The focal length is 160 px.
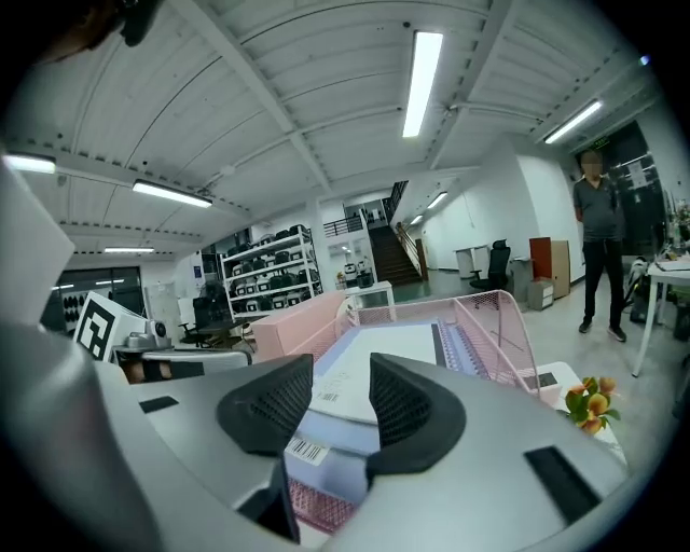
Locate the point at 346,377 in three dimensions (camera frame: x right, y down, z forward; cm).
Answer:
(0.5, 12.4, 17.3)

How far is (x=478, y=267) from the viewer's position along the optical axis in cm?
302.5

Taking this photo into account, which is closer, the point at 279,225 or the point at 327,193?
the point at 327,193

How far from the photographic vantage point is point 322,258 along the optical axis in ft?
10.137

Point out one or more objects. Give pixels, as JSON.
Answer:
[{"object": "ribbed ceiling", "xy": [281, 86]}]

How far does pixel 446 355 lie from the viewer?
16.9 cm

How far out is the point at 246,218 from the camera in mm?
3280

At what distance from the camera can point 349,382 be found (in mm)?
165

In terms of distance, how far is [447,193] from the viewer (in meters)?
3.720

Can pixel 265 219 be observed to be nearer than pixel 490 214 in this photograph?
No

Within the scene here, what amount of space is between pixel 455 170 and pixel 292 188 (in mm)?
3305

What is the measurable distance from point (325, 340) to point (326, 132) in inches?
93.84

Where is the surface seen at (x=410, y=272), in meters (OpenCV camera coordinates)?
(1.997, -0.022, 4.611)

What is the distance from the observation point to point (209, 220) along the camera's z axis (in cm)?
303.6

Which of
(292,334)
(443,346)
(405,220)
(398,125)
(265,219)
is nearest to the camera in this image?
(443,346)

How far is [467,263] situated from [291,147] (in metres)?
4.198

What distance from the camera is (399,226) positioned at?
4.719 meters

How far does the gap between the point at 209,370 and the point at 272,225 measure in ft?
19.317
